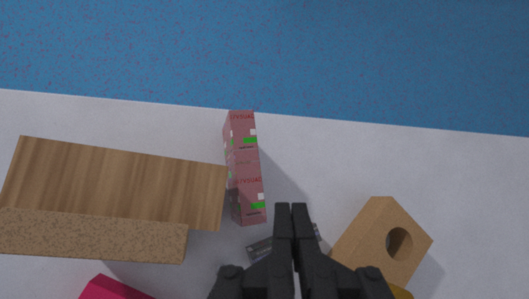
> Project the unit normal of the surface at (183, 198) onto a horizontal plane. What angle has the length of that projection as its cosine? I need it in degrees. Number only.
90
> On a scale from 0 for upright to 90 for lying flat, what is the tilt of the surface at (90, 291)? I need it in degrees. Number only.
90
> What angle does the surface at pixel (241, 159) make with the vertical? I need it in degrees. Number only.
90
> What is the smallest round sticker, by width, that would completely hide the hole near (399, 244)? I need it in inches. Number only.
1.4
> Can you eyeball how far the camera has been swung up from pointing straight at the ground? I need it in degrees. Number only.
18
